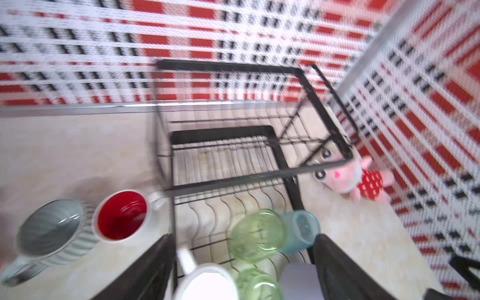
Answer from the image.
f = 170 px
Would the grey ribbed mug at (52,228) be cut away before the middle if you cropped the photo bit by bit from its left side? Return JSON.
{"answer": "yes"}
Which side edge of the frame is the red-inside white mug at (122,215) farthest from: right or left? Return JSON.
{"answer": "right"}
